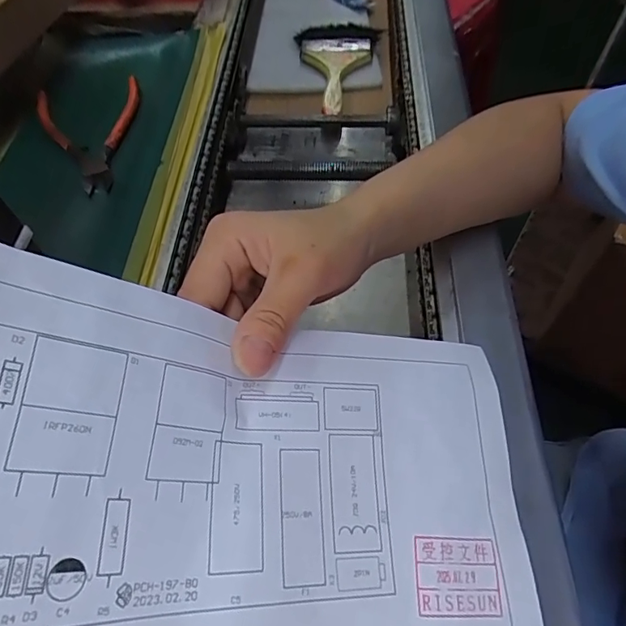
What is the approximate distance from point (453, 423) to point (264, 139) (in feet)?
1.53

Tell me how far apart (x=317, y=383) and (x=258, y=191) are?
369 mm

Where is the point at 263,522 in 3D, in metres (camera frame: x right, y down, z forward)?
(-0.019, 0.080, 0.186)

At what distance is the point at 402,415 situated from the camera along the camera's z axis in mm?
223

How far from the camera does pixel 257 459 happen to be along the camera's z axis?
195mm

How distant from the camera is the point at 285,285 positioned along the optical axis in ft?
0.67

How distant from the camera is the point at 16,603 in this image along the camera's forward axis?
0.430 feet

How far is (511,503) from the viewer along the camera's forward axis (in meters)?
0.22

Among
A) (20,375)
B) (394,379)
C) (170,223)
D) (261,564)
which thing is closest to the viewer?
(20,375)

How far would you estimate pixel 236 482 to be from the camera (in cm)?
18.8

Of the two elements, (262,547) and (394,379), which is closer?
(262,547)

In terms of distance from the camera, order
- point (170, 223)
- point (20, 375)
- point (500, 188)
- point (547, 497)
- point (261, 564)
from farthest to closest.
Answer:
point (170, 223) → point (500, 188) → point (547, 497) → point (261, 564) → point (20, 375)

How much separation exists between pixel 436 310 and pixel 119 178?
27.6cm

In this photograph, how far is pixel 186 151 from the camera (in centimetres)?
40.8

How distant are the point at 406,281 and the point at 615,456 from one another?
0.748ft

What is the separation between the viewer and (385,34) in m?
0.68

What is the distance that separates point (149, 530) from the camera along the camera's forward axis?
0.16 m

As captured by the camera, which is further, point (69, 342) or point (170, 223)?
point (170, 223)

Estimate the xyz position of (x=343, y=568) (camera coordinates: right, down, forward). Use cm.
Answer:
(1.2, 9.8, 19.1)

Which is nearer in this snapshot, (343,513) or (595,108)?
(343,513)

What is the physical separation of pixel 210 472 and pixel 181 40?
0.47 meters

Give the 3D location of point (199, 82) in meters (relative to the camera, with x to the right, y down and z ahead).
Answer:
(-0.109, -0.222, 0.458)
